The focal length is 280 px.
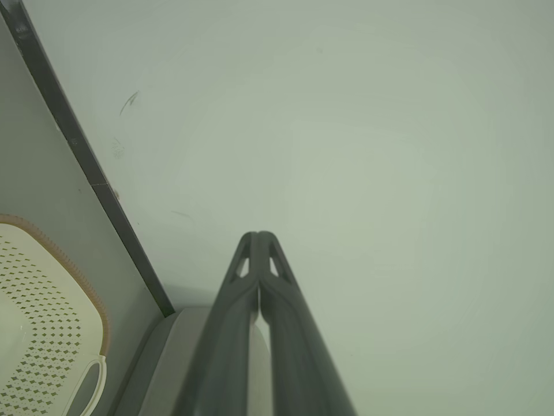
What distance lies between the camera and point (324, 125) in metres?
0.50

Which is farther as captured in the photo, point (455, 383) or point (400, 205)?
point (455, 383)

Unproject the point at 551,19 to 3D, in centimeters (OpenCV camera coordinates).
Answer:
(36.6, -25.0, 35.9)

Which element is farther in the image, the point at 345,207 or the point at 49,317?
the point at 345,207

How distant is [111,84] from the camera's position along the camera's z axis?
0.48 meters

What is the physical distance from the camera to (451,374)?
88.7 centimetres

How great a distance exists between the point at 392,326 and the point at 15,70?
40.65 inches

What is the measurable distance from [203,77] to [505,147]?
51.7 centimetres

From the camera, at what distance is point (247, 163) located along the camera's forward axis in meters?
0.56

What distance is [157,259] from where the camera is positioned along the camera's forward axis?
2.480 feet

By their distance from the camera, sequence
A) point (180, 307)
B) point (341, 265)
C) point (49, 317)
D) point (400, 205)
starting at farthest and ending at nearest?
point (180, 307)
point (341, 265)
point (400, 205)
point (49, 317)

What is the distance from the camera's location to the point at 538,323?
70.5cm

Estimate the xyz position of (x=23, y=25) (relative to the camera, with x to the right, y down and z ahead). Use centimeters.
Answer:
(-42.0, -30.5, 41.8)

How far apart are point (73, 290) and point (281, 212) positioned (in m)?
0.40

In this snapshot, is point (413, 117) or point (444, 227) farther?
point (444, 227)

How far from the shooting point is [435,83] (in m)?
0.43

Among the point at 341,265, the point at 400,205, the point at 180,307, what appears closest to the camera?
the point at 400,205

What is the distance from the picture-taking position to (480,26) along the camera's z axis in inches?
14.76

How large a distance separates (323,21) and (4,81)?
0.52 meters

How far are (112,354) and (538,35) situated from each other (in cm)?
97.8

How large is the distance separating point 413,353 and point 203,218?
750mm

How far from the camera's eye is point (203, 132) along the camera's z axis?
522 millimetres

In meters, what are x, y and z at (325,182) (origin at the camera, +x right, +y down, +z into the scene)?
(0.096, -0.049, 0.567)
